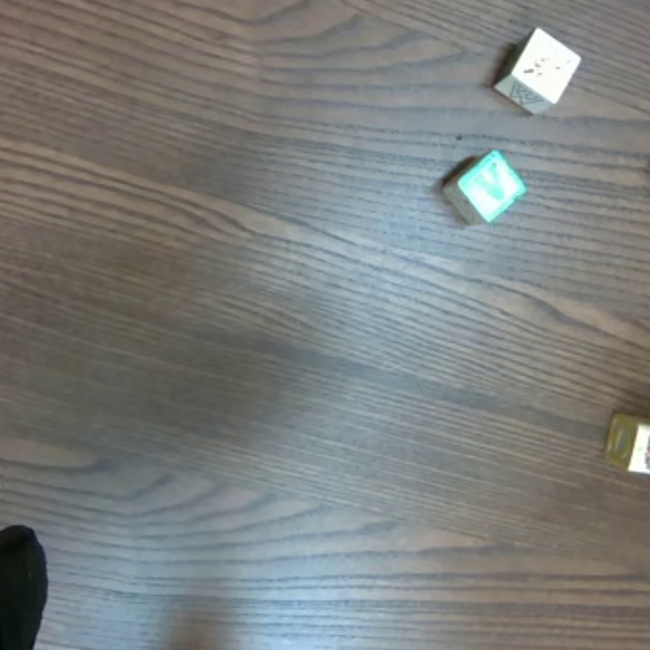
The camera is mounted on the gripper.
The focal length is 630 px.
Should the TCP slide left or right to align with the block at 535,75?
right
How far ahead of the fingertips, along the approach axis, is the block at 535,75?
approximately 29.6 centimetres
